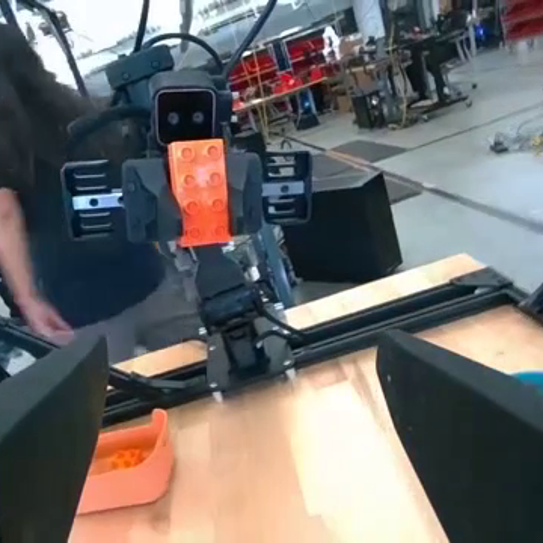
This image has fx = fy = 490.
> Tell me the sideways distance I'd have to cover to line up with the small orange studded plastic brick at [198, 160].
Left by 1.5 cm.
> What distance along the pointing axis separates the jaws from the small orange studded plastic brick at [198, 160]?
Approximately 22.8 cm.
